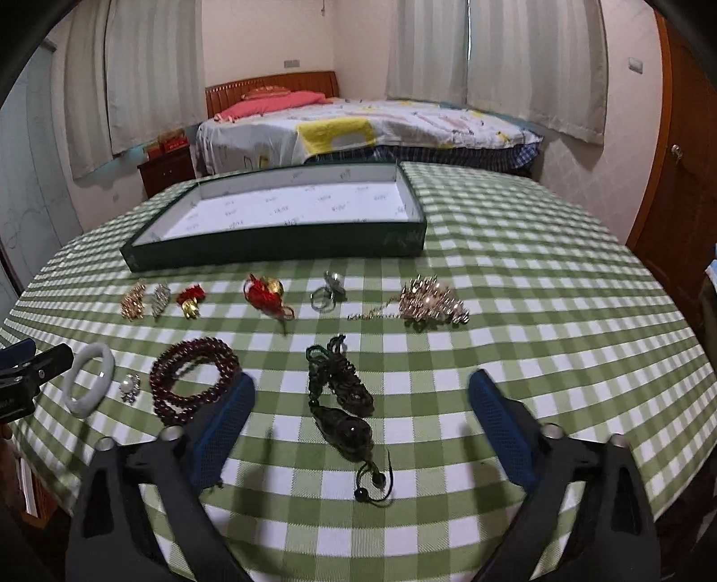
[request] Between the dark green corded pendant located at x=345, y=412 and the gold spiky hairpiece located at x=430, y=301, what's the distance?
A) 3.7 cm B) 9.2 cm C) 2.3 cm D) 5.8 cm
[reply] B)
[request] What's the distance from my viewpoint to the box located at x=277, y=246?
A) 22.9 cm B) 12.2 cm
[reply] A)
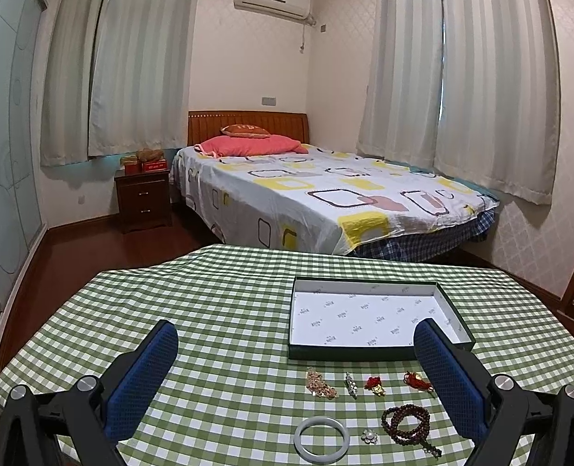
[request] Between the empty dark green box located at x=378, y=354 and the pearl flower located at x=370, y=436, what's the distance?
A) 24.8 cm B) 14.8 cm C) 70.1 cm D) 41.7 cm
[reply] B)
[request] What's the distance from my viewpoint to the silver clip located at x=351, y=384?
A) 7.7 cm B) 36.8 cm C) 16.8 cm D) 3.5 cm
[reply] B)
